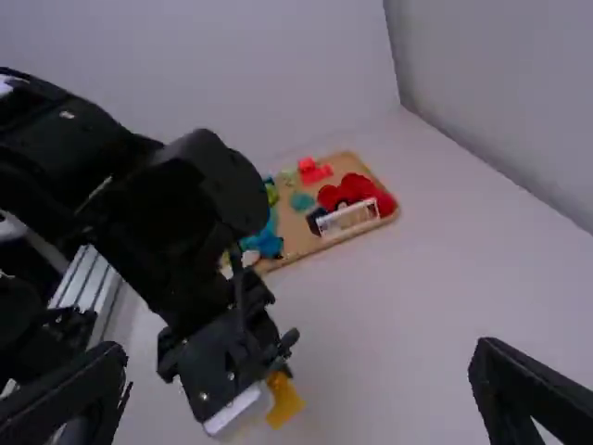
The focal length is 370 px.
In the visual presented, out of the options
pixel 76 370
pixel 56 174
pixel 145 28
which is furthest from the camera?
pixel 145 28

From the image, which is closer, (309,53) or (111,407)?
(111,407)

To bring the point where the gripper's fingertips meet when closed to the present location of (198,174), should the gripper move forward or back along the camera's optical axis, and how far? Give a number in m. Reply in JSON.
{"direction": "forward", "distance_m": 0.106}

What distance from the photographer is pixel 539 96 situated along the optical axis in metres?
0.46

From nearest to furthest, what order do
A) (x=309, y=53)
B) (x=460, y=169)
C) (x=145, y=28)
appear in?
1. (x=460, y=169)
2. (x=145, y=28)
3. (x=309, y=53)

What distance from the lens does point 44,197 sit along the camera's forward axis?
203mm

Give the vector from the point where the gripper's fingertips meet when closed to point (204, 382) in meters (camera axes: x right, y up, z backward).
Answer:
(-0.060, -0.064, -0.136)

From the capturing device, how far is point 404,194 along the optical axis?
61.3cm

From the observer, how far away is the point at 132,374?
49.3 cm

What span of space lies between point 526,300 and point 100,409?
43.3 centimetres

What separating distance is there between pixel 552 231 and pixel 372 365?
29.0 centimetres

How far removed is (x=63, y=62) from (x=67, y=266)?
0.76 metres

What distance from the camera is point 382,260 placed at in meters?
0.51

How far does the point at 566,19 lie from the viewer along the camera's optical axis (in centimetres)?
38.7

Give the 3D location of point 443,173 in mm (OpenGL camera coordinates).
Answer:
(250, 91, -622)

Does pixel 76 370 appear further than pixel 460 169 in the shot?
No

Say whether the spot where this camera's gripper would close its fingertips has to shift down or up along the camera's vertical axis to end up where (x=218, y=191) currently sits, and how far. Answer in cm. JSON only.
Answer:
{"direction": "up", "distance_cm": 5.5}

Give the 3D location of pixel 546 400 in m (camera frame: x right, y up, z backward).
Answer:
(0.046, -0.032, -0.067)

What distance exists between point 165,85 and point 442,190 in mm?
593

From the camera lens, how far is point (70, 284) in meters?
0.66

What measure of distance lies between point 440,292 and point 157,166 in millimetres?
365

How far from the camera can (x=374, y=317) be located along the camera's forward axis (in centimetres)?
44.3

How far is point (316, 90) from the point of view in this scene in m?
0.82

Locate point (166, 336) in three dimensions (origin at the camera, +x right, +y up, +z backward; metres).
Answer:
(-0.111, -0.093, -0.306)

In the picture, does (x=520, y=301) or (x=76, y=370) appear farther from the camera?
(x=520, y=301)

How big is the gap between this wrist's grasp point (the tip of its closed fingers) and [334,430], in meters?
0.31

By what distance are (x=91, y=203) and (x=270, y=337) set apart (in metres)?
0.16
